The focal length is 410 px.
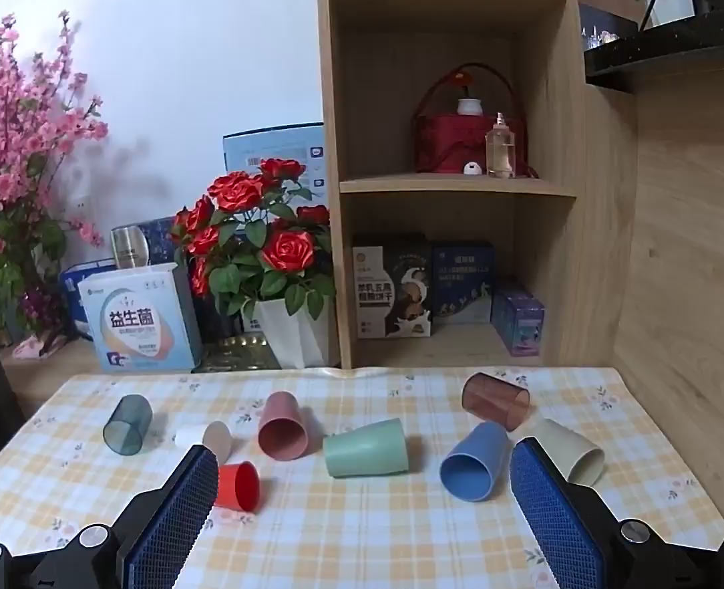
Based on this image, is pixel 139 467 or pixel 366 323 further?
pixel 366 323

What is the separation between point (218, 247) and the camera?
619 mm

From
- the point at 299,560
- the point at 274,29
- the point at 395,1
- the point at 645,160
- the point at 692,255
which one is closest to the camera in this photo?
the point at 299,560

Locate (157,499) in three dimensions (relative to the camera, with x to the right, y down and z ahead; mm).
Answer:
(-47, 45, 77)

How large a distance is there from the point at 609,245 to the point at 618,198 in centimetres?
8.8

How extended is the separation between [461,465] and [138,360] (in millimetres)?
751

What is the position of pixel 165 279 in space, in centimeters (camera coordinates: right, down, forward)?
(-40.7, -4.0, 79.0)

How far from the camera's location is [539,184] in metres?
0.653

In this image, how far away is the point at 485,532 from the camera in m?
0.401

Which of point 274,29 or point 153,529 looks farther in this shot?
point 274,29

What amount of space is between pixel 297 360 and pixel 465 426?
0.341 meters

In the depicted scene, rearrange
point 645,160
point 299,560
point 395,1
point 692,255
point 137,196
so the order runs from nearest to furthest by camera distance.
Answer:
point 299,560, point 692,255, point 645,160, point 395,1, point 137,196

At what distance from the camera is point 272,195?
644 millimetres

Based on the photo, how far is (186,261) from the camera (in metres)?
0.852

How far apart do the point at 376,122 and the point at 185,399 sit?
73.1cm

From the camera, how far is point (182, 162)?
982 millimetres

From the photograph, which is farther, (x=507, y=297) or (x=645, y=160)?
(x=507, y=297)

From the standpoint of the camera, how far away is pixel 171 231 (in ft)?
2.501

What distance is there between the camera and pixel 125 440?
1.749ft

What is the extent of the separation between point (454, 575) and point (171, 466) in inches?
16.56

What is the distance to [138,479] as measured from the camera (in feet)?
1.615

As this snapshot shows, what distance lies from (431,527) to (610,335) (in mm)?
534

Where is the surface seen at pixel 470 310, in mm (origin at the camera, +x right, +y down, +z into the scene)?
(267, 36, 995)
